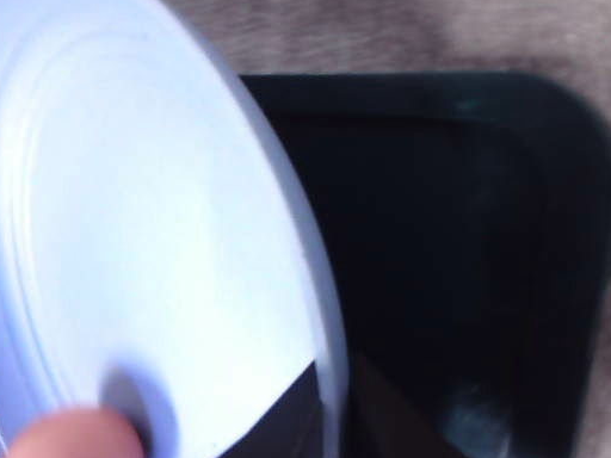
Give the range difference of the point at (20, 394) relative to the point at (277, 330). Measure in inches. -> Around 3.5 inches
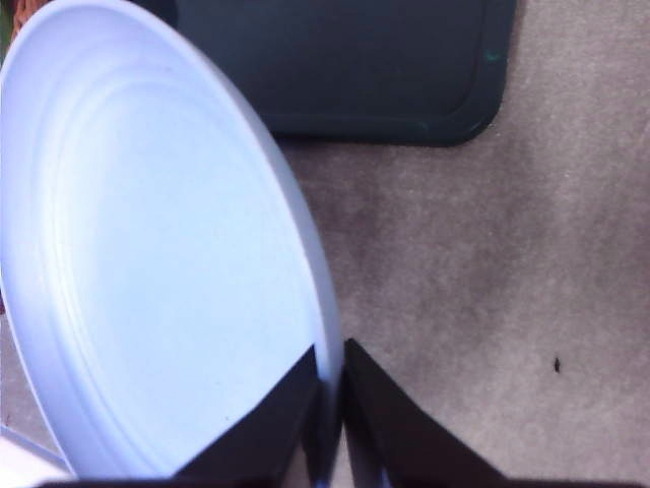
Give the range difference of the point at (479, 444) relative to the point at (407, 421). Measure in inches. -> Around 4.3 inches
